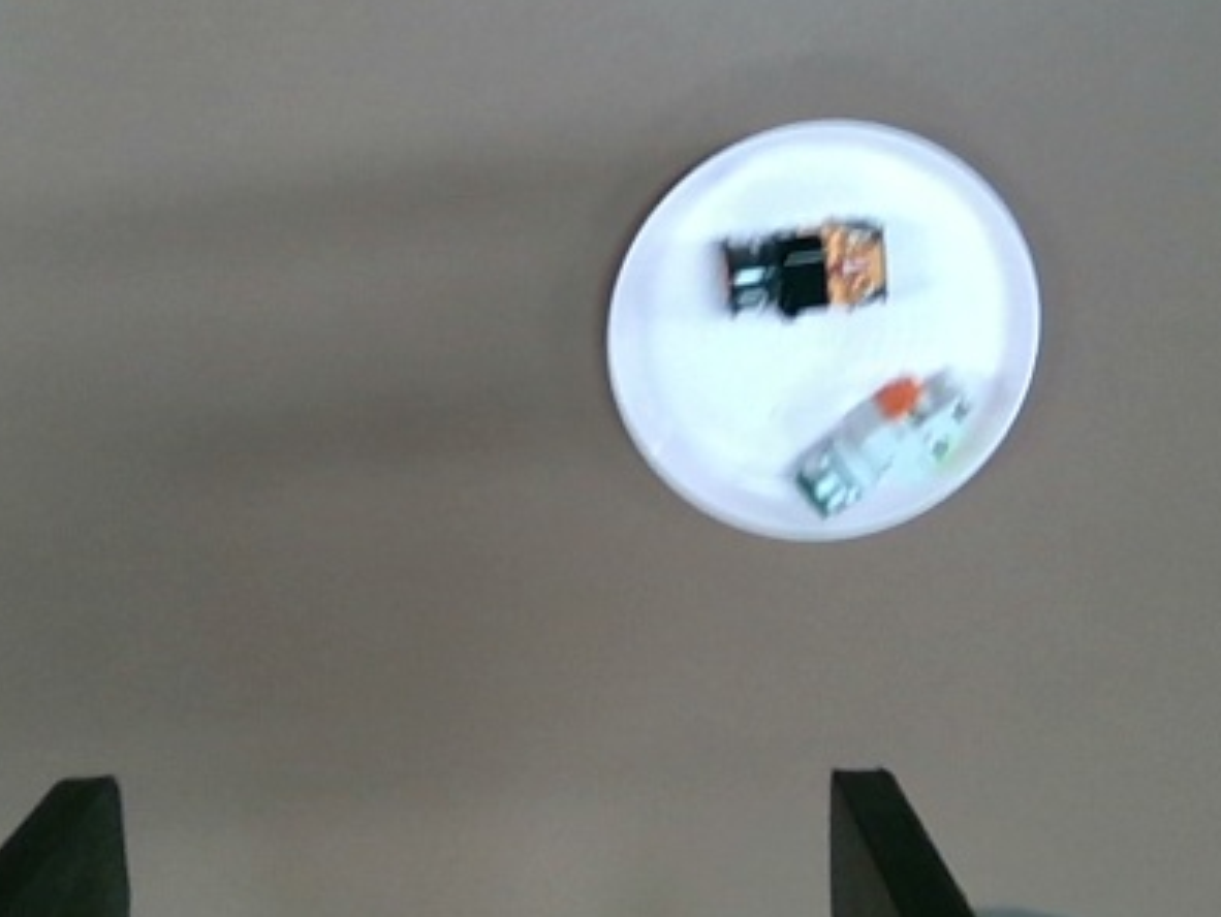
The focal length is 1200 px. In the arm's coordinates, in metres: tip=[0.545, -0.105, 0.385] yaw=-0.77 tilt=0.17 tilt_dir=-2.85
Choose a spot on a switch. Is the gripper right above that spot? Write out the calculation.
Switch: at (813, 271)
Spot straight below the gripper: (591, 268)
Offset right in the picture: about 0.095 m
Offset up in the picture: about 0.003 m
Picture right, in the arm's axes = (cos(yaw), sin(yaw)) = (cos(-0.77), sin(-0.77)) = (0.718, -0.696)
Picture up, in the arm's axes = (-sin(yaw), cos(yaw)) = (0.696, 0.718)
Move = offset right * picture right + offset up * picture up = 0.095 * (0.718, -0.696) + 0.003 * (0.696, 0.718) = (0.070, -0.064) m
New position = tip + move = (0.545, -0.105) + (0.070, -0.064) = (0.615, -0.169) m
Length of the move = sqrt(0.070^2 + (-0.064)^2) = 0.095 m
Lined up (within 0.02 m)? 0.095 >= 0.02, so no
